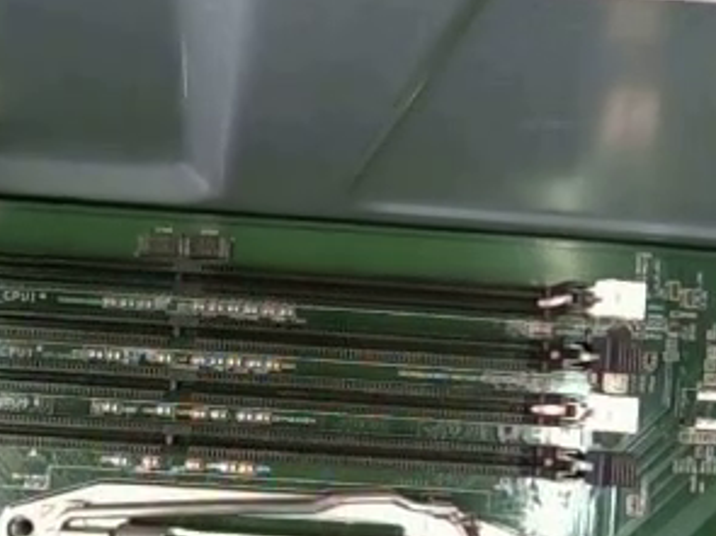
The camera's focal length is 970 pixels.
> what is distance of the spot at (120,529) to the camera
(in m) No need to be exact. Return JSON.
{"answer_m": 0.17}
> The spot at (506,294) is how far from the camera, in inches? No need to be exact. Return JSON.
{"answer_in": 8}
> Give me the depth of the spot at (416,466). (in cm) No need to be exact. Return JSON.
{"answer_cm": 19}
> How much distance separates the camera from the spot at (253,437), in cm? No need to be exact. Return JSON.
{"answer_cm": 18}
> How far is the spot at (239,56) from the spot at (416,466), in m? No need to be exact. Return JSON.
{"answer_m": 0.10}
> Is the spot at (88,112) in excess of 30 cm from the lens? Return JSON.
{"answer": false}
